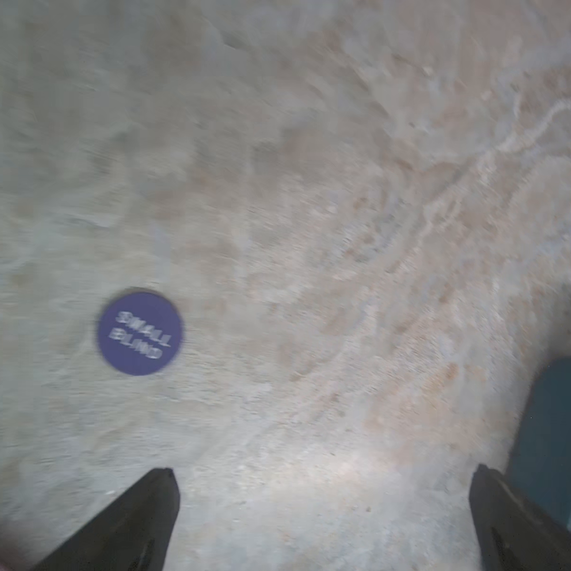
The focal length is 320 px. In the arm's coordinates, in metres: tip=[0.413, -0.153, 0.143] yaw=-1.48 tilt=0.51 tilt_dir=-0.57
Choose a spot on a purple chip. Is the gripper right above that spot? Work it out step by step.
Purple chip: pixel (140, 333)
Where the gripper would land: (265, 363)
Gap right in the image ≈ -0.073 m
Gap up in the image ≈ 0.025 m
Image right, in the arm's axes = (cos(yaw), sin(yaw)) = (cos(-1.48), sin(-1.48)) = (0.091, -0.996)
Image up, in the arm's axes = (-sin(yaw), cos(yaw)) = (0.996, 0.091)
Move = gap right * image right + gap up * image up = -0.073 * (0.091, -0.996) + 0.025 * (0.996, 0.091) = (0.018, 0.075) m
Goal = tip + move = (0.413, -0.153) + (0.018, 0.075) = (0.431, -0.078) m
Distance to move = sqrt(0.018^2 + 0.075^2) = 0.077 m
Lined up (within 0.02 m)? 0.077 >= 0.02, so no
